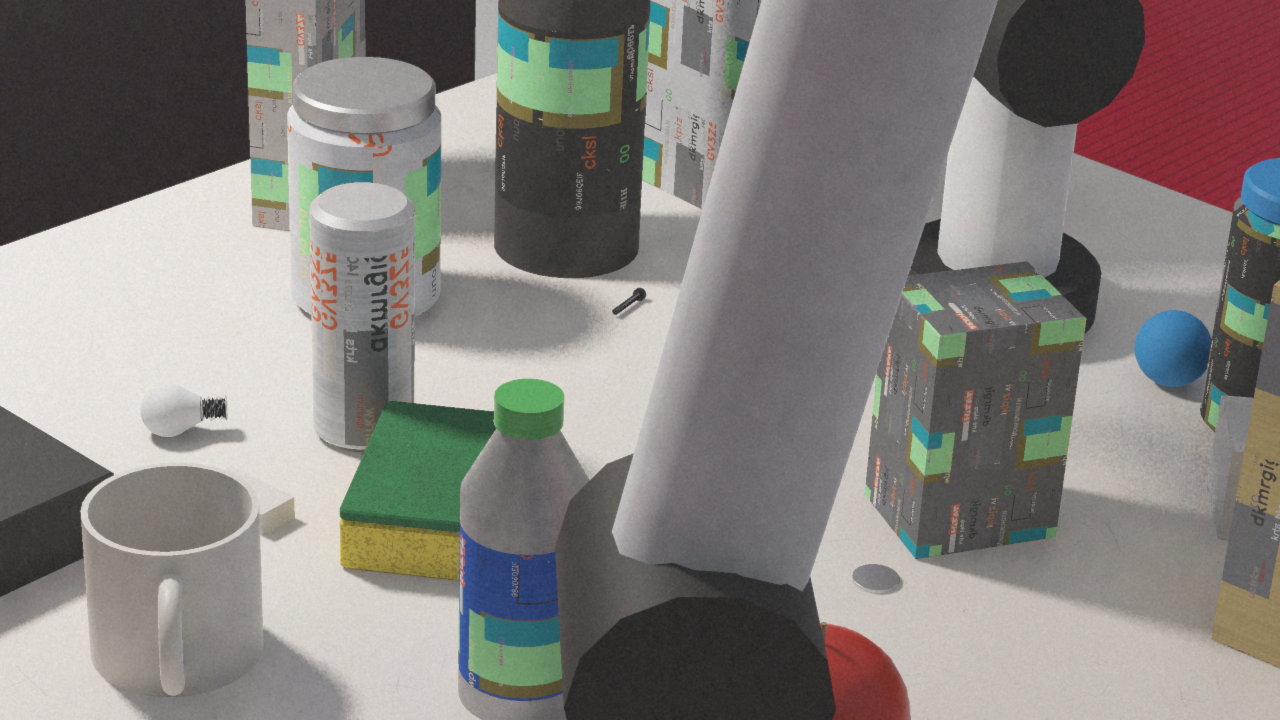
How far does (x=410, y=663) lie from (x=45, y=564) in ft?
0.620

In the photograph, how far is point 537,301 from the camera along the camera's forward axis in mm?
1537

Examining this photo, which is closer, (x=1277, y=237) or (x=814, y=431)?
(x=814, y=431)

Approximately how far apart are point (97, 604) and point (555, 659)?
8.12 inches

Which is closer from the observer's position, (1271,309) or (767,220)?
(767,220)

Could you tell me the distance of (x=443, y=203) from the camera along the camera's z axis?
5.408 ft

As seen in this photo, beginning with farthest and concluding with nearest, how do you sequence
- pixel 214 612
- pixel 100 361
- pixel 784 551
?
pixel 100 361, pixel 214 612, pixel 784 551

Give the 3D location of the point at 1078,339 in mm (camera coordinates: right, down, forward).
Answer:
(212, -10, 1279)

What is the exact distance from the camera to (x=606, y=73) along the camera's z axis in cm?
150.8

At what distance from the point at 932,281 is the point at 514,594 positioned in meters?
0.290

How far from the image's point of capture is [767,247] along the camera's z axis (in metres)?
0.867

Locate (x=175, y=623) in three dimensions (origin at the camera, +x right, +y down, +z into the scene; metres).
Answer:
(-0.199, 0.113, 1.131)

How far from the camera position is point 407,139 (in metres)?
1.447

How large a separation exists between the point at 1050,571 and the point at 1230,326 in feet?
0.612

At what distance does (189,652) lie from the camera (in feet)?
3.853

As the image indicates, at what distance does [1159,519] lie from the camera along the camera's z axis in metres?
1.354

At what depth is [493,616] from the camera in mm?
1150
